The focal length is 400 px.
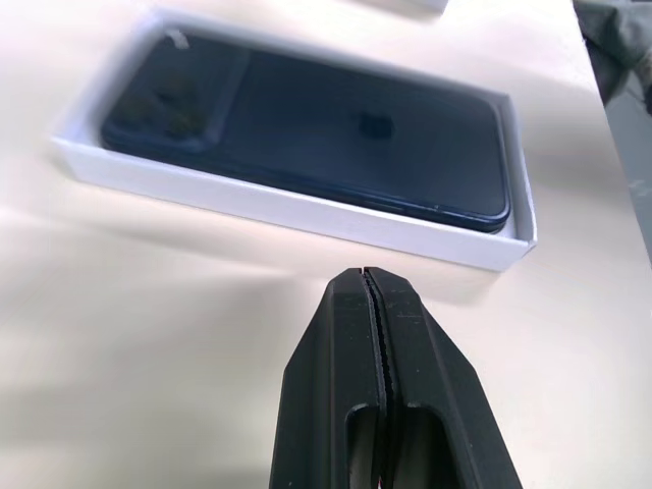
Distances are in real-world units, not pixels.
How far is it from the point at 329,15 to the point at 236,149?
14.0 cm

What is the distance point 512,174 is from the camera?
178 millimetres

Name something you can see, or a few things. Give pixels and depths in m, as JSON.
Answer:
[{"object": "shallow white box", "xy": [294, 210], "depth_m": 0.142}]

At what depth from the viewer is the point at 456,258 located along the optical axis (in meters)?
0.151

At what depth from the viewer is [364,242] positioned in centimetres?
15.0

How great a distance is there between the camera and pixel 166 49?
0.169m

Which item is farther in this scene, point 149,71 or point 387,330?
point 149,71

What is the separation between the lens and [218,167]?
142mm

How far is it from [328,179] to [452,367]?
9.4cm

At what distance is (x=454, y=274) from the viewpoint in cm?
15.1

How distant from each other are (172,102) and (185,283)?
0.239 feet

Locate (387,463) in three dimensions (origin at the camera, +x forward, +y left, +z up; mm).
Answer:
(63, -10, -34)

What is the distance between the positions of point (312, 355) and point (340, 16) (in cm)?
23.1

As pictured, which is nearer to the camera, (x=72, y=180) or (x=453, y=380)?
(x=453, y=380)

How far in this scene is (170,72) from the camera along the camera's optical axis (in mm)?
162

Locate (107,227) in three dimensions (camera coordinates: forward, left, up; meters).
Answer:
(0.138, 0.076, 0.007)

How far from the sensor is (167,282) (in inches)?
5.18
